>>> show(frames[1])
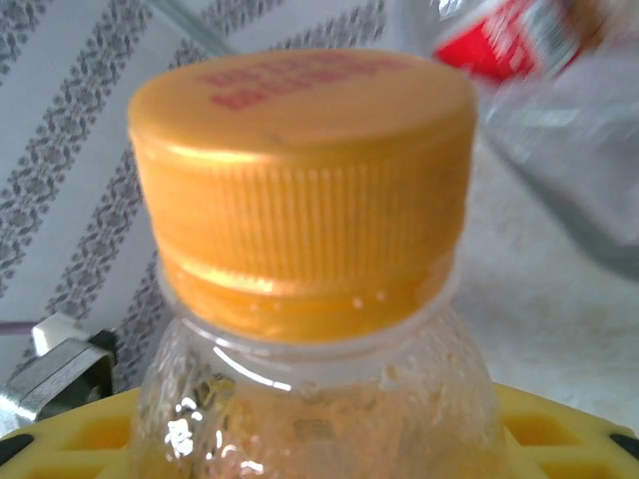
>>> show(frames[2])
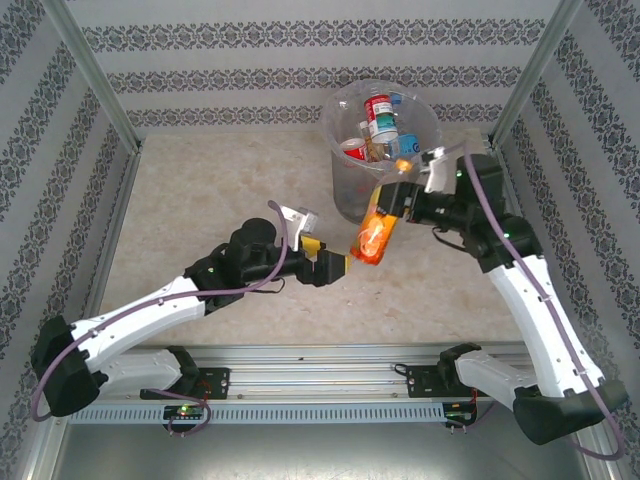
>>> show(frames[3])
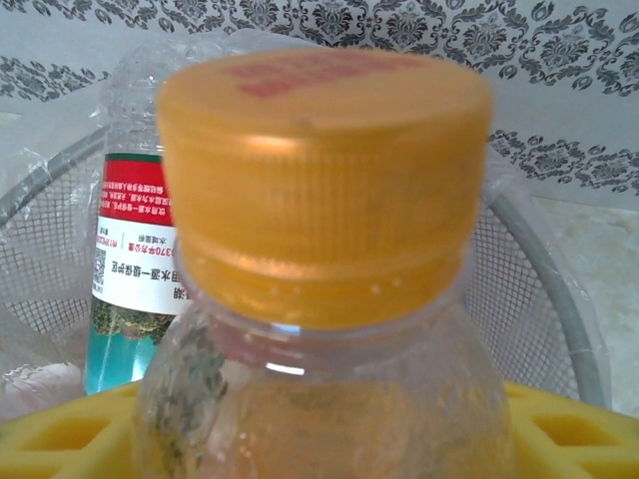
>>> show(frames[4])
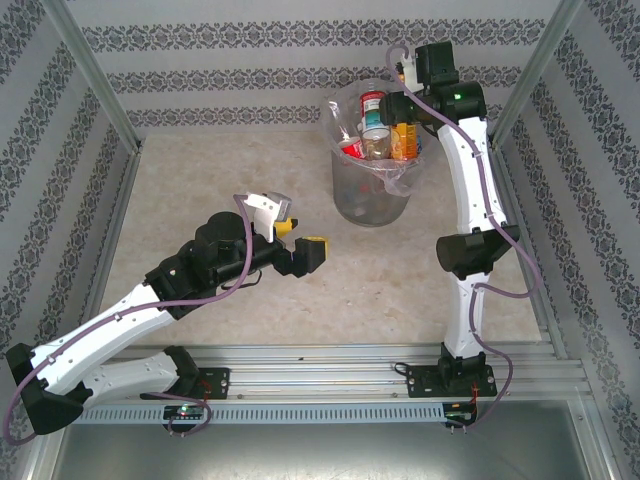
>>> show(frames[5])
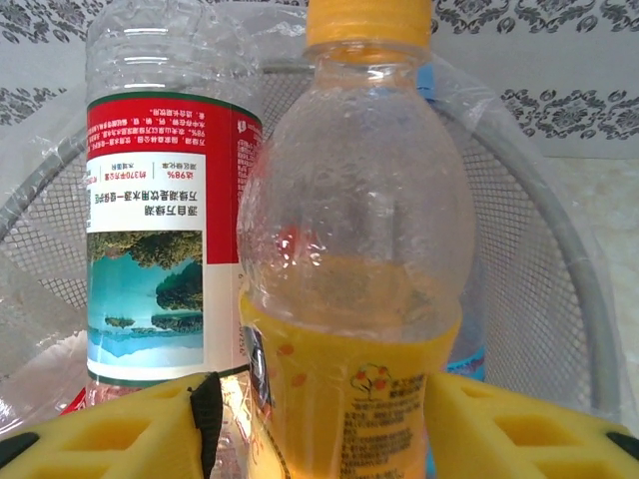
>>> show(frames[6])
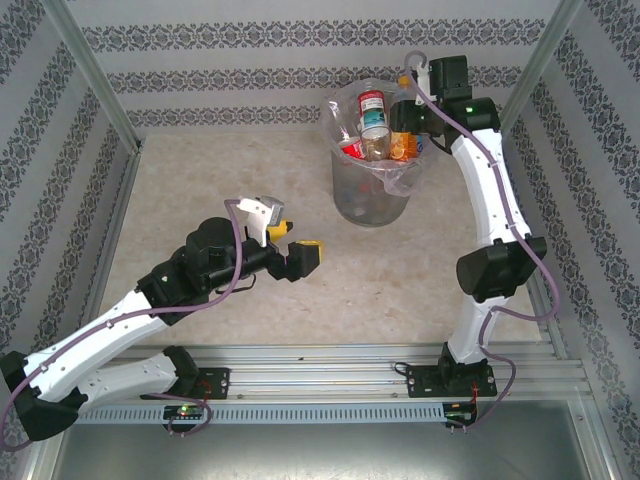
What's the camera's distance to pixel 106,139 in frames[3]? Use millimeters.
172

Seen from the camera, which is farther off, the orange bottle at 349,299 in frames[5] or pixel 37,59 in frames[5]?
pixel 37,59 in frames[5]

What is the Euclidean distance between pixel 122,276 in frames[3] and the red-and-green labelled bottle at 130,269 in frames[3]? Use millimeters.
3

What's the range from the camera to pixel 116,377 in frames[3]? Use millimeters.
110

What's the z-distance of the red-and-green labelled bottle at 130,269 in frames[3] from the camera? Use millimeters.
112

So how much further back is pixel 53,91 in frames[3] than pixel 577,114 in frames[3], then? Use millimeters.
118

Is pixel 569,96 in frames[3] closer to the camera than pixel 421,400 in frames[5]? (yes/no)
no

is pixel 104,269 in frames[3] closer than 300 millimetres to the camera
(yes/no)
yes

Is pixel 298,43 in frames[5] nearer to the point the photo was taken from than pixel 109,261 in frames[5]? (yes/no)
no

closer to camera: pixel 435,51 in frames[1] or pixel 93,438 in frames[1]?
pixel 93,438 in frames[1]

